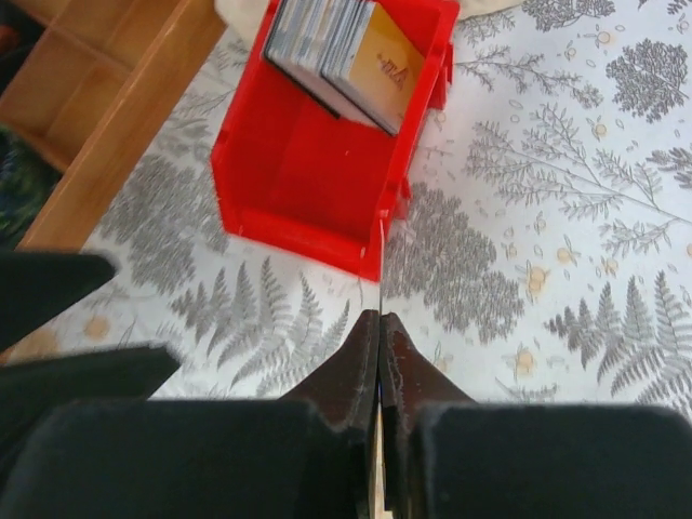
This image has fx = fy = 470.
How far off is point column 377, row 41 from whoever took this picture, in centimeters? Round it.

It's 30 cm away.

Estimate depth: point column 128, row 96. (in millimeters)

Approximately 355 mm.

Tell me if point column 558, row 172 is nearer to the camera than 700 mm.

Yes.

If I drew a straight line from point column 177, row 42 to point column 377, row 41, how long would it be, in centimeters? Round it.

My estimate is 16 cm.

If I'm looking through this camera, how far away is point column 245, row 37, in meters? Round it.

The depth is 0.36 m.

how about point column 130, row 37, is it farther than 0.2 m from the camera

Yes.

